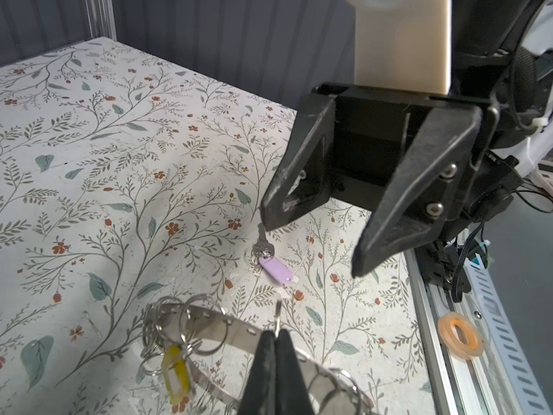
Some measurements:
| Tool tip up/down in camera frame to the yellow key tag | down |
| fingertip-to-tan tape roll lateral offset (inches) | 8.9 to the right |
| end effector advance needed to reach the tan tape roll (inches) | 5.0 |
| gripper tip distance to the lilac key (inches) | 8.4 |
